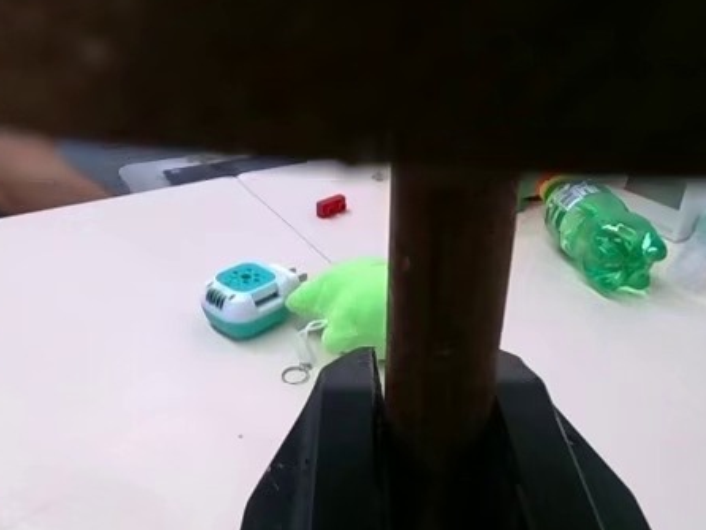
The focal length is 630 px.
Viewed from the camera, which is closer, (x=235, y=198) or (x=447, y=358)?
(x=447, y=358)

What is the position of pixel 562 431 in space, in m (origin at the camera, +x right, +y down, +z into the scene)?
(0.024, 0.019, 0.069)

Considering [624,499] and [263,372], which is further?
[263,372]

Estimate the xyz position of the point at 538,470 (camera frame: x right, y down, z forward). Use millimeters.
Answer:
(19, 21, 63)

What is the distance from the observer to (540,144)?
0.04 meters

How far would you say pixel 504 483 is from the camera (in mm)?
64

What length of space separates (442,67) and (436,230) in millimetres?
19

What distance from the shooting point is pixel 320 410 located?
0.07m

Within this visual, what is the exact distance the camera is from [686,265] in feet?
1.70

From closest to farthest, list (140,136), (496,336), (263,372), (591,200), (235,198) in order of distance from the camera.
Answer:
1. (140,136)
2. (496,336)
3. (263,372)
4. (591,200)
5. (235,198)

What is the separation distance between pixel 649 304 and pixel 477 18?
0.48m

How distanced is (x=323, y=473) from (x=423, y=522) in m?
0.02

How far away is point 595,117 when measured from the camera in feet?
0.15

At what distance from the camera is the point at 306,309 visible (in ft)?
1.37

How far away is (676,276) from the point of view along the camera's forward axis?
0.51 m

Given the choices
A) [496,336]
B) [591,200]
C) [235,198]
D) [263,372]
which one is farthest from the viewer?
[235,198]

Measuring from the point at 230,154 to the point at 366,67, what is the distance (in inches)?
0.47

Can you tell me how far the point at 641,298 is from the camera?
0.48 metres

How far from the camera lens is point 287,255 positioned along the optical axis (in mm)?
542

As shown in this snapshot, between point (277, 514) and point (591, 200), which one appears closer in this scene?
point (277, 514)

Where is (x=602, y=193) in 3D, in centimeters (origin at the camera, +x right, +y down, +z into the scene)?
(20.2, -5.7, 50.7)
